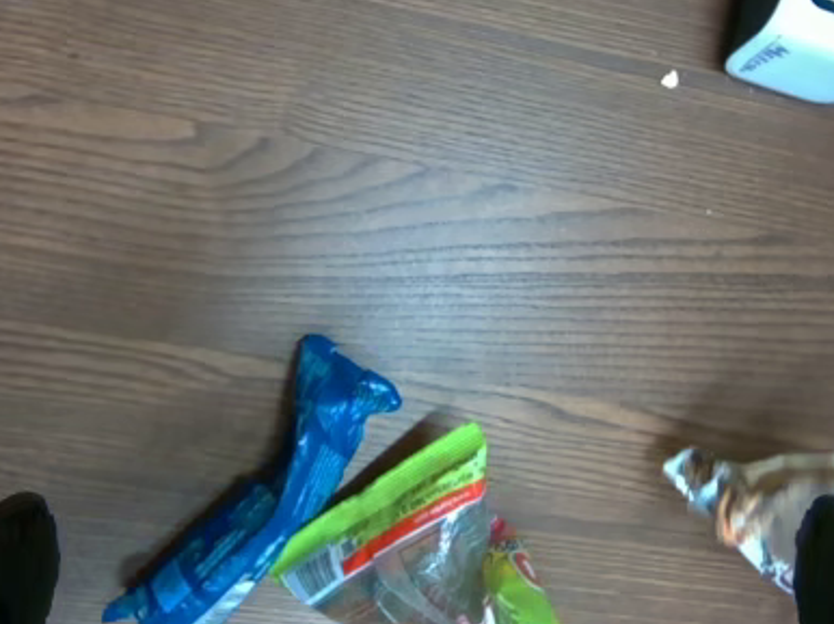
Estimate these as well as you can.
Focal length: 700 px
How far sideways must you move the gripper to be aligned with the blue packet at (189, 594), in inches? 4.4 inches to the left.
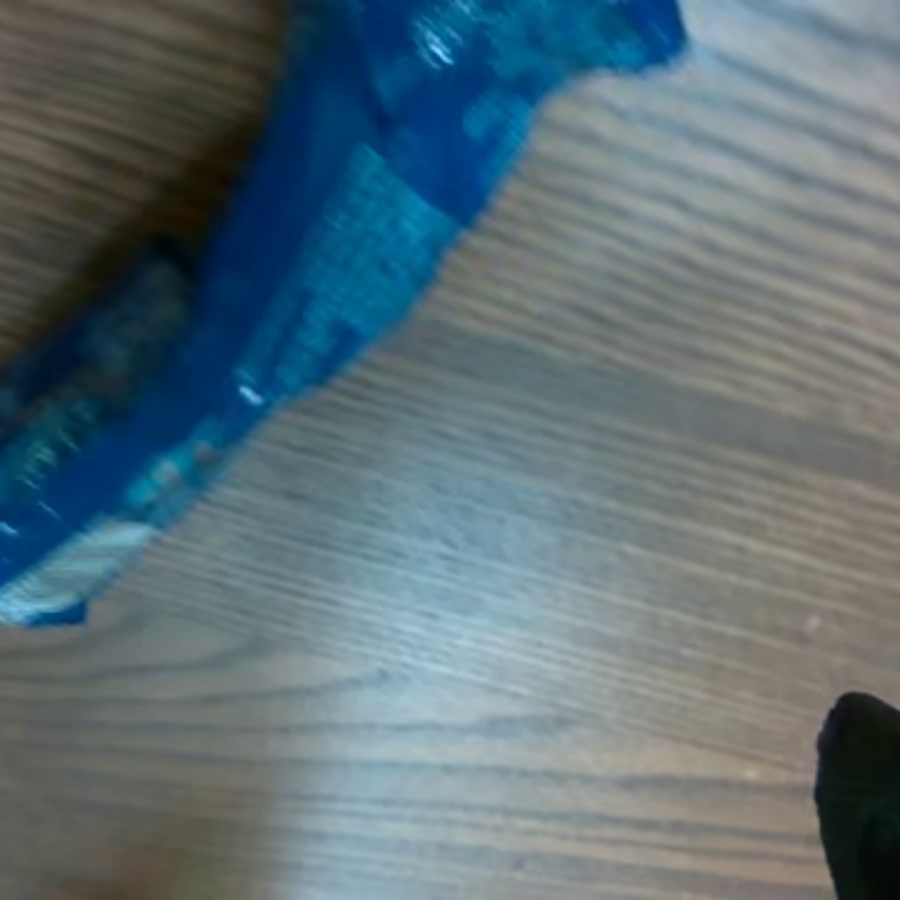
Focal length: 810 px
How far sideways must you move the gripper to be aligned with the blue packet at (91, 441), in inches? 1.9 inches to the left.
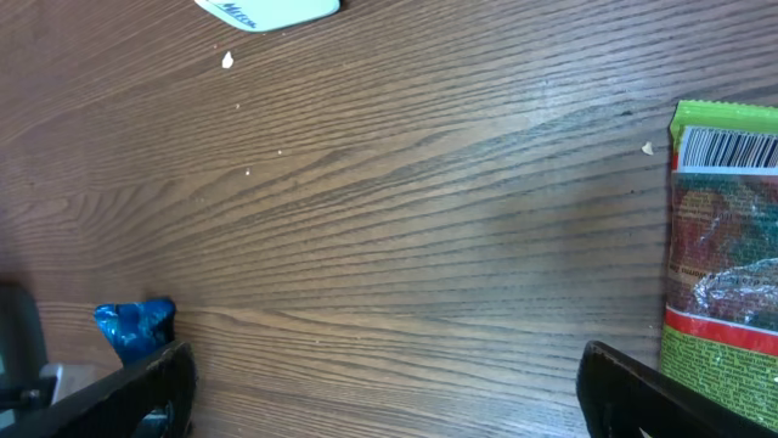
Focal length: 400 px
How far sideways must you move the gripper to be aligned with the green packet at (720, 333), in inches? 6.0 inches to the right.
